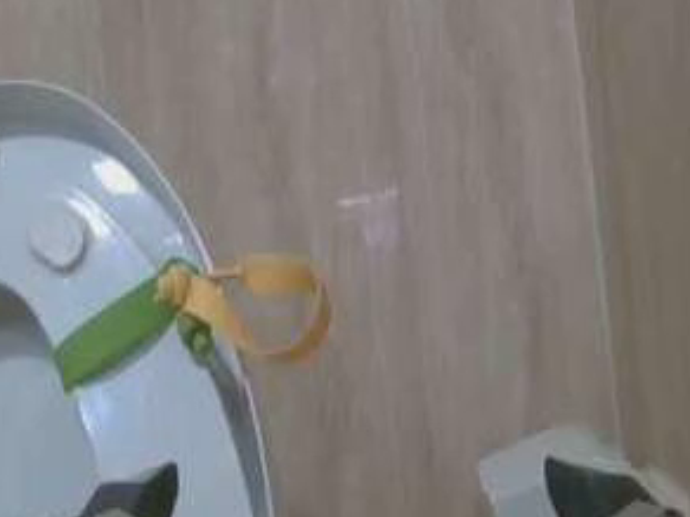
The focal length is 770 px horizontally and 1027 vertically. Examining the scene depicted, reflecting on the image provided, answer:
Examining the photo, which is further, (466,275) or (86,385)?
(466,275)

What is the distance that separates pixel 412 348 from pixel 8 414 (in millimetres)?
357

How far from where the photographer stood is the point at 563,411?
692 mm

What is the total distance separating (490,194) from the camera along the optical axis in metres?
0.711

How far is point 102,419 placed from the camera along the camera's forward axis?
415 millimetres

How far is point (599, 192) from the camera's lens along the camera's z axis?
70.6 centimetres

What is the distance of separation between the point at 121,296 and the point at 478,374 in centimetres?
37.4

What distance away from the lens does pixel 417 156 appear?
718 millimetres

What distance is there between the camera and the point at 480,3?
723mm

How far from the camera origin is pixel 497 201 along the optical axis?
71.0cm

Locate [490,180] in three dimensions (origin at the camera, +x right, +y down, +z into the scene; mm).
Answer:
(135, -55, 712)

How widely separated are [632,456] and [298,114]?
1.261ft

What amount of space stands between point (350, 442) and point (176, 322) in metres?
0.318

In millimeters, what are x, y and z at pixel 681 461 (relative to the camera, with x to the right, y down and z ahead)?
(278, 125, 633)

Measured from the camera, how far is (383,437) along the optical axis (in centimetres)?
70.4

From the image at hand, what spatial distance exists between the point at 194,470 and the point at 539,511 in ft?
0.977

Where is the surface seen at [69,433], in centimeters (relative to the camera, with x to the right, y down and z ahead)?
(-16.6, 7.9, 46.3)

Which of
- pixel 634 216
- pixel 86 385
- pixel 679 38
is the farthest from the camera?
pixel 634 216

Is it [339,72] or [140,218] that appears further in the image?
[339,72]

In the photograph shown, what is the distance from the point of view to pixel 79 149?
50.2 cm

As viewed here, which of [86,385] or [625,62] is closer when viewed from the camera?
[86,385]

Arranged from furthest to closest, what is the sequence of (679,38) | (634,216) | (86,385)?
(634,216), (679,38), (86,385)

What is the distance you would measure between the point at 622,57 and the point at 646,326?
179mm
